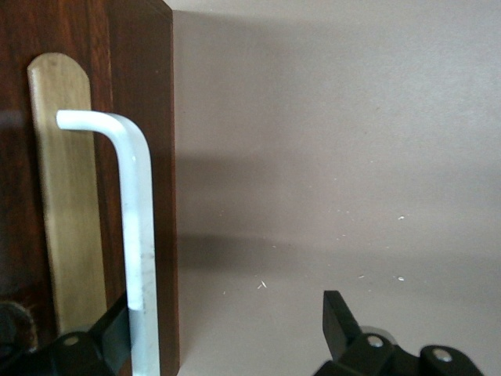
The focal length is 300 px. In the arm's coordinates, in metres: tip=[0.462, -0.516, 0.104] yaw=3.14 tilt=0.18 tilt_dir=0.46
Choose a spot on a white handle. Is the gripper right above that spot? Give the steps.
White handle: at (127, 139)
Going straight down, the gripper lands at: (261, 239)
Error right in the picture ≈ -0.028 m
Error up in the picture ≈ 0.090 m
Picture right, in the arm's axes = (cos(yaw), sin(yaw)) = (cos(3.14), sin(3.14)) = (-1.000, 0.002)
Picture up, in the arm's axes = (-sin(yaw), cos(yaw)) = (-0.002, -1.000)
Move = error right * picture right + error up * picture up = -0.028 * (-1.000, 0.002) + 0.090 * (-0.002, -1.000) = (0.028, -0.090) m
Goal = tip + move = (0.462, -0.516) + (0.028, -0.090) = (0.490, -0.606) m
Length of the move = sqrt(0.028^2 + (-0.090)^2) = 0.094 m
Lined up (within 0.02 m)? 0.094 >= 0.02, so no
